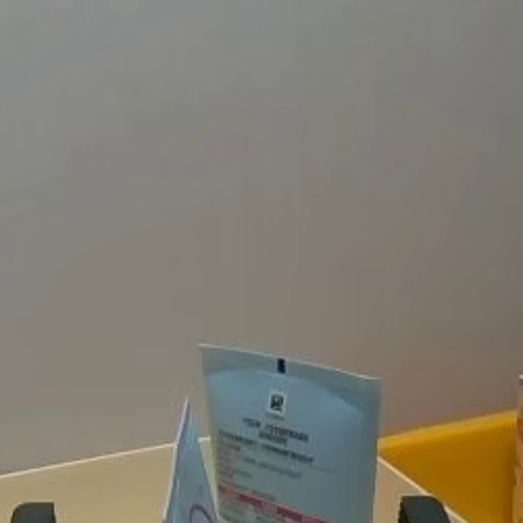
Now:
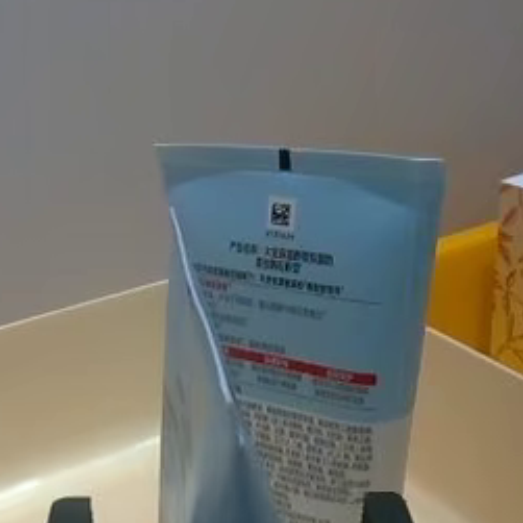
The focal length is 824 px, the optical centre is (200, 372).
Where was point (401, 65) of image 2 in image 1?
[439, 274]
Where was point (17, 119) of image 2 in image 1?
[121, 302]
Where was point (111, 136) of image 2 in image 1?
[193, 318]
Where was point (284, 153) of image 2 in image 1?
[281, 361]
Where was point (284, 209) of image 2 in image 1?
[279, 399]
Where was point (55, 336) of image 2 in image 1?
[133, 470]
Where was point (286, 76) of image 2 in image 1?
[339, 279]
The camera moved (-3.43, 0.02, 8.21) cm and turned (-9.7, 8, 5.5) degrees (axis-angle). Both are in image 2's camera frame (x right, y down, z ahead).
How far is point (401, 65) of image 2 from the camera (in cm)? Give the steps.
In image 1: (439, 274)
Lens distortion: small
Corrected for the turn = (439, 274) rotated by (9.7, -8, -5.5) degrees = (308, 116)
Shift in x = 308 - 401 = -93 px
Pixels from centre = 308 - 200 = 108 px
Depth = (focal length * move right - pixels from centre * move ahead) / shift = (824 * (-3.43) - 108 * 8.21) / (-93) = (-2826.32 - 886.68) / (-93) = -3713 / (-93) = 39.9 cm
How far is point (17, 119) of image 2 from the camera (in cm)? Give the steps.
In image 1: (121, 302)
Lens distortion: small
Corrected for the turn = (121, 302) rotated by (9.7, -8, -5.5) degrees = (-15, 169)
Shift in y = 169 - 119 = 50 px
Pixels from centre = 169 - 372 = -203 px
Depth = (focal length * move down - pixels from centre * move ahead) / shift = (824 * 0.02 - (-203) * 8.21) / 50 = (16.48 - (-1666.63)) / 50 = 1683.11 / 50 = 33.7 cm
